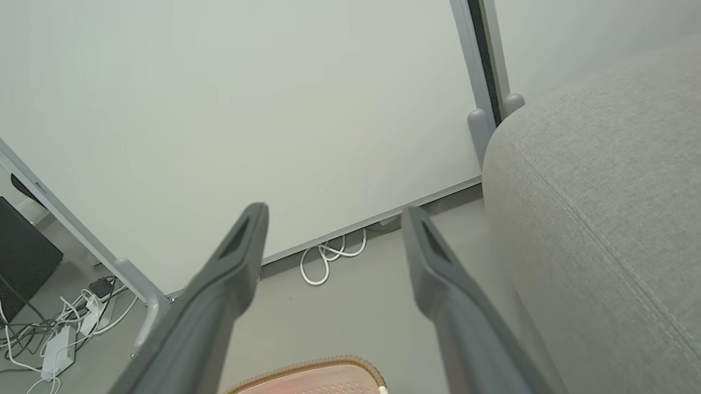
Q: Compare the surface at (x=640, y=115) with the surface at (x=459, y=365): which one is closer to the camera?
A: surface at (x=459, y=365)
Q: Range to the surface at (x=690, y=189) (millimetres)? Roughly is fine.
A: 240
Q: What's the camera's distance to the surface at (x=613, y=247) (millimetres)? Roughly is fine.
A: 253
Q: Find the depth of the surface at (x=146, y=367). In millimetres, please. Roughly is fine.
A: 58
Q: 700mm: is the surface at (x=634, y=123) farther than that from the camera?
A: no
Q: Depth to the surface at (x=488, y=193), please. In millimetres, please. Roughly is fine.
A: 497
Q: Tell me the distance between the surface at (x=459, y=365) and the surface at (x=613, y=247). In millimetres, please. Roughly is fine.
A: 256
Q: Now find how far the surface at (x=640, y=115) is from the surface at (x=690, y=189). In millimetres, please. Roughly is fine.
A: 112
